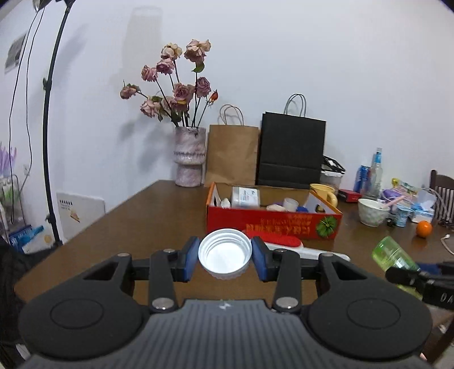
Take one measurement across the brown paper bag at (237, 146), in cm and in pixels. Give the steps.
Actual size ~ 20.9 cm
Opposite edges: (207, 144), (257, 148)
Size in the image = sqrt((257 - 207)**2 + (148 - 144)**2) = 50 px
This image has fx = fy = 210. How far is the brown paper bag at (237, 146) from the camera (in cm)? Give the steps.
Distance = focal length * actual size / size in the image = 210 * 20.9 / 50 = 87.8 cm
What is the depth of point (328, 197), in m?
0.678
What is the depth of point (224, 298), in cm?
28.4
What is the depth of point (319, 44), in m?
0.751
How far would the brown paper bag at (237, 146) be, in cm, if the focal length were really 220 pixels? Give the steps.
Distance = focal length * actual size / size in the image = 220 * 20.9 / 50 = 92.0 cm
